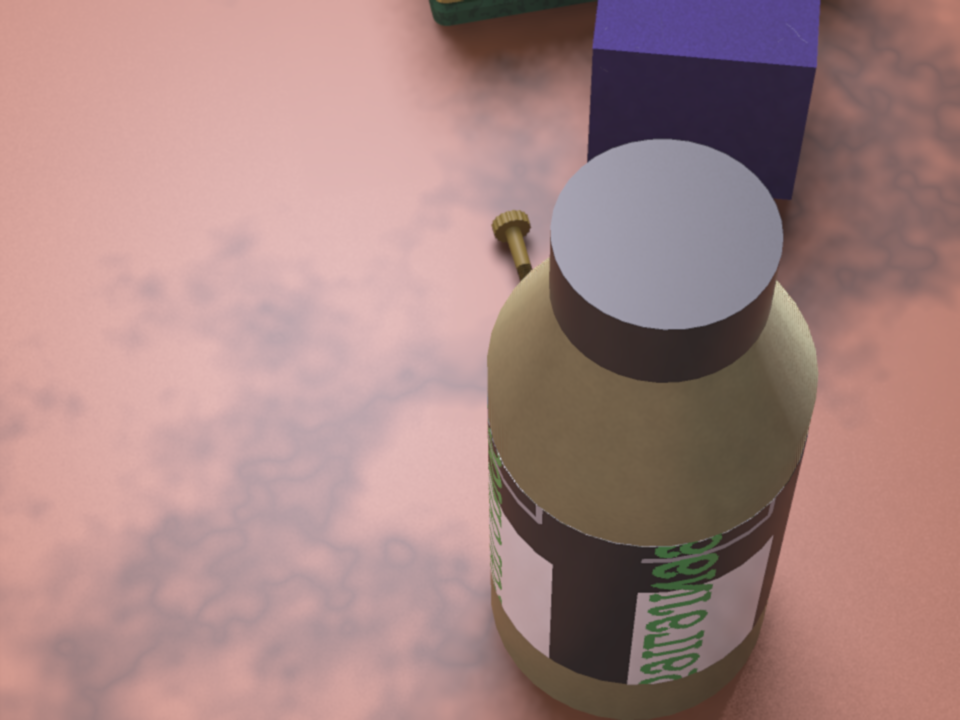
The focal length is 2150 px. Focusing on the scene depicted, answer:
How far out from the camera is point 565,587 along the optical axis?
321 mm

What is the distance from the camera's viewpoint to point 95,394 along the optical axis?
0.390 m

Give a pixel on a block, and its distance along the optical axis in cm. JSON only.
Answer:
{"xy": [707, 79], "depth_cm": 38.4}

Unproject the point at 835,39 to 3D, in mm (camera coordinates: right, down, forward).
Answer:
(72, -64, 432)

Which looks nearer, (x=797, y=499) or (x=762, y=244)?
(x=762, y=244)

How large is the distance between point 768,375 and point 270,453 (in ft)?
0.399

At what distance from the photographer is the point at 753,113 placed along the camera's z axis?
391 millimetres

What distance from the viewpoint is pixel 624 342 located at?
27.4cm

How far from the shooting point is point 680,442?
0.287 meters

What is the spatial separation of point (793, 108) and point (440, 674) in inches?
4.72

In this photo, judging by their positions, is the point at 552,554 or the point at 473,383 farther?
the point at 473,383

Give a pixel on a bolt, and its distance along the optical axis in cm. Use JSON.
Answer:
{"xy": [514, 234], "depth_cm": 40.2}

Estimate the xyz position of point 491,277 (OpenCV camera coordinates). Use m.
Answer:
(0.002, -0.015, 0.403)

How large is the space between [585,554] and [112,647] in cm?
9.8

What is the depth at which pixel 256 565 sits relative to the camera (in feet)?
1.220

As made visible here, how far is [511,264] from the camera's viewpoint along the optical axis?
15.92 inches

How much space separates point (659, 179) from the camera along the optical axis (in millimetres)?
282

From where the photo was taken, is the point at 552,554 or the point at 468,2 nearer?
the point at 552,554
